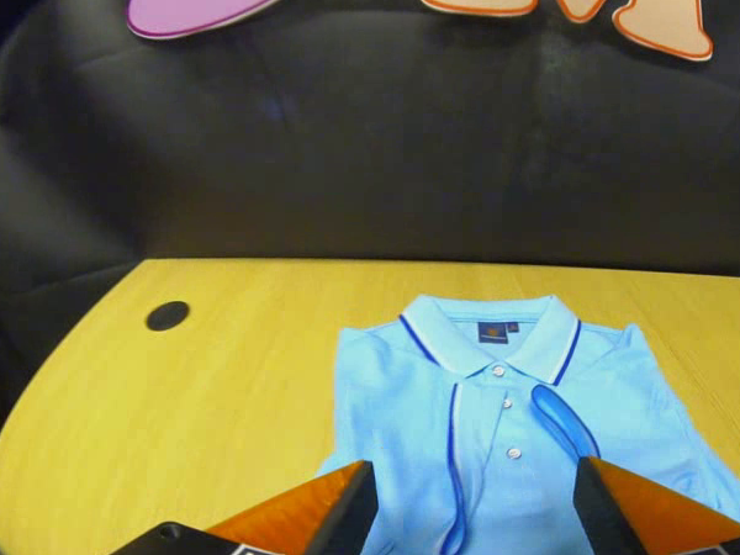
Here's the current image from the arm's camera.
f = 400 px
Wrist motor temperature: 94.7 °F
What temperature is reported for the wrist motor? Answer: The wrist motor temperature is reported as 94.7 °F.
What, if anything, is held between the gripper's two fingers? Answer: The fingers are open and don't appear to be holding anything.
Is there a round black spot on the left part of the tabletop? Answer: Yes, there is
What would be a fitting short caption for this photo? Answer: Blue polo shirt on a wooden table
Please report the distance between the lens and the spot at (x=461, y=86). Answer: 342 millimetres
